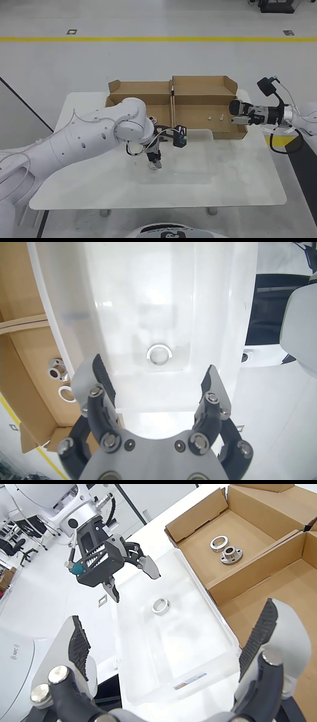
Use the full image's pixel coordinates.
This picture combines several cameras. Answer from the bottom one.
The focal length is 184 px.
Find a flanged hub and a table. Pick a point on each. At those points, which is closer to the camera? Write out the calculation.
Flanged hub: at (231, 555), depth: about 44.8 cm
Table: at (148, 535), depth: about 74.6 cm
Compare the depths: 44.8 < 74.6
Closer: flanged hub
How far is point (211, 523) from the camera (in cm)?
57.9
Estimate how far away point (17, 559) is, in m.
4.43
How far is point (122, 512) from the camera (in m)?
1.01
